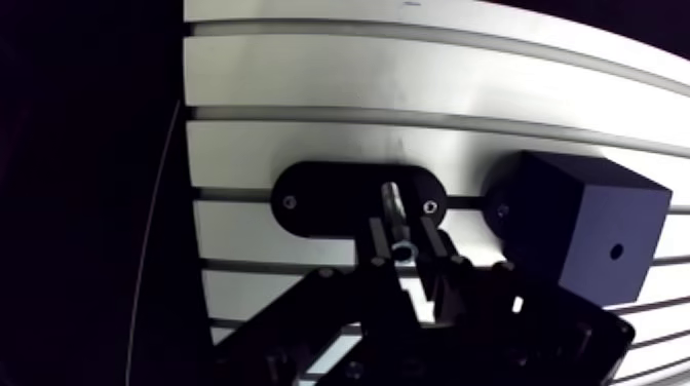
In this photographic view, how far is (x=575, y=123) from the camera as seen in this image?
8.63 inches

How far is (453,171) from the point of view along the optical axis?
9.14 inches

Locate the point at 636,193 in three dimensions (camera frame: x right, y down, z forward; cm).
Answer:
(16.2, -0.2, 16.2)

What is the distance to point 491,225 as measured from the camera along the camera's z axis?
0.765ft

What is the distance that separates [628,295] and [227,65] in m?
0.277

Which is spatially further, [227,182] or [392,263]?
[227,182]

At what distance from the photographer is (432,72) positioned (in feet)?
0.694

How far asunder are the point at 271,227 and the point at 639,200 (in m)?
0.218

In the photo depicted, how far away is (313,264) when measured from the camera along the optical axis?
25.6 cm

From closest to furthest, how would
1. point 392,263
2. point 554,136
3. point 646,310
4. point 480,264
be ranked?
point 392,263, point 554,136, point 480,264, point 646,310

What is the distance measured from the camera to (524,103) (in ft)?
0.709

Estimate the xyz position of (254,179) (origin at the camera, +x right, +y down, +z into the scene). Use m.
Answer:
(-0.045, -0.011, 0.233)

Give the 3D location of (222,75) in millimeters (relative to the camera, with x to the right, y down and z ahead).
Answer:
(-61, -69, 212)

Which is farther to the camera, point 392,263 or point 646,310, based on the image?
point 646,310

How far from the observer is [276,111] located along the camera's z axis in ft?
0.740

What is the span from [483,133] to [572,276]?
0.100 metres

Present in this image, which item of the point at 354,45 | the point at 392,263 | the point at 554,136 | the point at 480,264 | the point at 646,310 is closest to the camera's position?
the point at 392,263

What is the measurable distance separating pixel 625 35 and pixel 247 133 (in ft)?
0.866

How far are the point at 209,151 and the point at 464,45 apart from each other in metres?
0.163

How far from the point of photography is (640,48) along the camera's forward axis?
20.0cm

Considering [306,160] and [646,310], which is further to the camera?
[646,310]

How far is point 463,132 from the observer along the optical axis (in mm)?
224

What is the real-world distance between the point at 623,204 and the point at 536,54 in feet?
0.353
